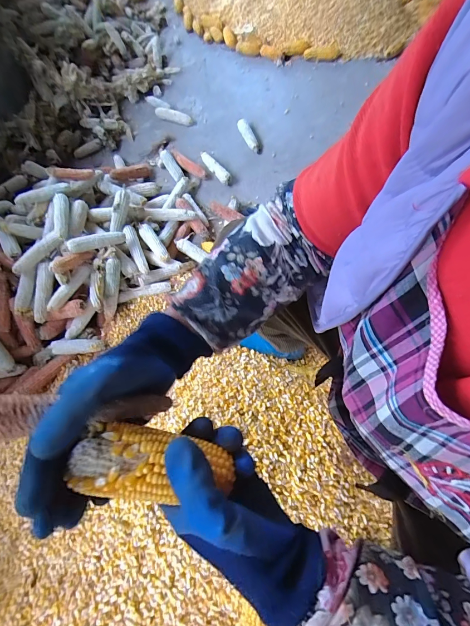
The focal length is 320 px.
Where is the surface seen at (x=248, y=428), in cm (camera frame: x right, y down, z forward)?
(2.6, 23.3, 64.4)

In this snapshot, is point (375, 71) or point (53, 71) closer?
point (53, 71)

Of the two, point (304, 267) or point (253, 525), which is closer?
point (253, 525)

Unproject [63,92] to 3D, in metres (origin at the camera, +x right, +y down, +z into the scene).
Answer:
(-0.729, -0.940, 1.359)

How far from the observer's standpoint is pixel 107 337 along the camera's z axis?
3.011 ft

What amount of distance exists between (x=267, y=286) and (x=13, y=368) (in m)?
0.843

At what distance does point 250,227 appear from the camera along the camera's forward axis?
35.0 centimetres

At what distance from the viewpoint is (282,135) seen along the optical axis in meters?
1.280

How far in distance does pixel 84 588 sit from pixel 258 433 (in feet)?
1.439

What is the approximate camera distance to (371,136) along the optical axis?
0.232 m

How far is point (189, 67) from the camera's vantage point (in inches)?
65.96

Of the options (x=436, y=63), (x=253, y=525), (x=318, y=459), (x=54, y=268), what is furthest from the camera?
(x=54, y=268)

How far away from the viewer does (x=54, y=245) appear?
3.036ft

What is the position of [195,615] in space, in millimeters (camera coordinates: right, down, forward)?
(-73, 556, 586)

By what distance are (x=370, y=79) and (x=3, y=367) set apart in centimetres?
181.1

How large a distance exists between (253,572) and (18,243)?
41.25 inches

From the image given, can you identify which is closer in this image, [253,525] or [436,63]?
[436,63]

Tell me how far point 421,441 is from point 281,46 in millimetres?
2008

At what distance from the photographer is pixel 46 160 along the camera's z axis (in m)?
1.283

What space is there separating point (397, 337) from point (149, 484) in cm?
21.3

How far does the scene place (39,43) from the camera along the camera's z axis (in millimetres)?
1502

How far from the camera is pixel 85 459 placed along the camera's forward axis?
255 millimetres

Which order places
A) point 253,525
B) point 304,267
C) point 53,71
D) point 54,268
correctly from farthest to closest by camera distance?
point 53,71 > point 54,268 > point 304,267 > point 253,525
